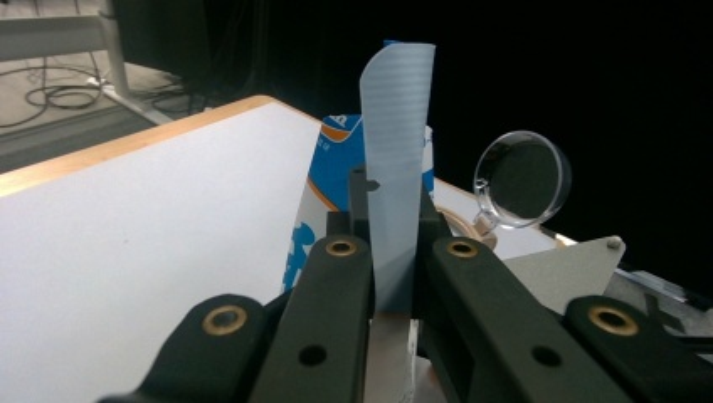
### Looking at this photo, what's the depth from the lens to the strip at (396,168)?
Along the camera's viewing axis, the strip at (396,168) is 9 cm out.

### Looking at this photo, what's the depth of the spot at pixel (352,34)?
Along the camera's viewing axis, the spot at pixel (352,34) is 140 cm out.

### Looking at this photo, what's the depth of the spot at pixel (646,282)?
Along the camera's viewing axis, the spot at pixel (646,282) is 145 cm out.

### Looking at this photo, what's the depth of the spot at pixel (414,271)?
Along the camera's viewing axis, the spot at pixel (414,271) is 9 cm out.

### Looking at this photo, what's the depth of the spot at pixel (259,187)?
Along the camera's viewing axis, the spot at pixel (259,187) is 45 cm out.

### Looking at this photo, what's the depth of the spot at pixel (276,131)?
Along the camera's viewing axis, the spot at pixel (276,131) is 57 cm out.

